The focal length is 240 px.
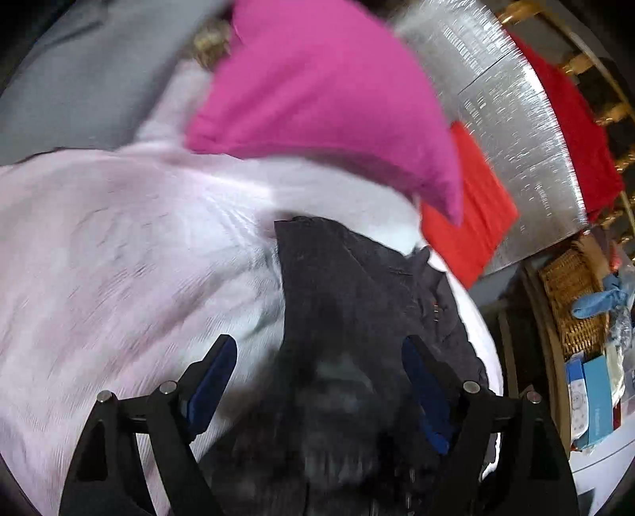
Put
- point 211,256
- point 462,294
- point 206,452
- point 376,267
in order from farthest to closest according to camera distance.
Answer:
point 462,294, point 376,267, point 211,256, point 206,452

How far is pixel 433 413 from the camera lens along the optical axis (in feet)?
0.226

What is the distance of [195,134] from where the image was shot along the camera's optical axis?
107 millimetres

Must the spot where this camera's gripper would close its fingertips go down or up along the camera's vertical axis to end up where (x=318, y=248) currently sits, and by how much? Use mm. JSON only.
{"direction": "up", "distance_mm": 55}

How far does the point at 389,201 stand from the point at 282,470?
393 millimetres

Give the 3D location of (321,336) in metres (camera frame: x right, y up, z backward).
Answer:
(0.003, -0.046, -0.170)

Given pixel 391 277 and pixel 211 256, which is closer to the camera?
pixel 211 256

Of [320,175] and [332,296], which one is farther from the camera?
[320,175]

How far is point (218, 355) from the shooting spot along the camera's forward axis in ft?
0.283

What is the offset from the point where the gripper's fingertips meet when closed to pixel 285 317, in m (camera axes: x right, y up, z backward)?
(-0.024, 0.000, -0.050)

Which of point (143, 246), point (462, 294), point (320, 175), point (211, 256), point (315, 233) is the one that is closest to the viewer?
point (143, 246)

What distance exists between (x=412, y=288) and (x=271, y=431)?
0.257 metres

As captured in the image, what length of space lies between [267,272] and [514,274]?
3.817ft

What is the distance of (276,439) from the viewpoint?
11.6cm

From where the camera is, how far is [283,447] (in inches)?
4.48

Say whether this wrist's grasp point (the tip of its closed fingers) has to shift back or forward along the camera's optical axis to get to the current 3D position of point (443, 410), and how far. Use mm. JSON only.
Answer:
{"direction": "back", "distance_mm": 67}

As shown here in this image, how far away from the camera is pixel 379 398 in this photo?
16.8 centimetres

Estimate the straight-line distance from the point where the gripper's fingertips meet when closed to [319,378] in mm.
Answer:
41

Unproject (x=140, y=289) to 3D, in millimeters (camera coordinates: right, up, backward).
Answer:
(-118, -12, -131)

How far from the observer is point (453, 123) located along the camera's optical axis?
0.587 meters

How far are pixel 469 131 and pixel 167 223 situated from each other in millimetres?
852

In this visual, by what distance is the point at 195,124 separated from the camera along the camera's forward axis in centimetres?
10.7

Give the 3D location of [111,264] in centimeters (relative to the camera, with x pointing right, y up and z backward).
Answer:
(-14.2, 0.5, -12.3)

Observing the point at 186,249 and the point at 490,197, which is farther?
the point at 490,197

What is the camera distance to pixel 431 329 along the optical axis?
0.310 m

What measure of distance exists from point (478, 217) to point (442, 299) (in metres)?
0.472

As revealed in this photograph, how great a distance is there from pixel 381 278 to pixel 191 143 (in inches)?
8.89
